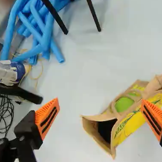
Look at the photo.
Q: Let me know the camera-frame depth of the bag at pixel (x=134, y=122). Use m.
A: The bag at pixel (x=134, y=122) sits about 0.500 meters away.
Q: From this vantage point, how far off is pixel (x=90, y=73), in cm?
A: Maybe 84.4 centimeters.
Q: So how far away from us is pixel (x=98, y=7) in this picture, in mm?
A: Estimated at 1002 millimeters.
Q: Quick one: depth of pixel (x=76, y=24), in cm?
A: That's 105.8 centimeters.
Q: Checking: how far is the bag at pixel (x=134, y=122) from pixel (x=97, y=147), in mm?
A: approx 331 millimeters
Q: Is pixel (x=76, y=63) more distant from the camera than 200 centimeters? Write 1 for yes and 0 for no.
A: 0
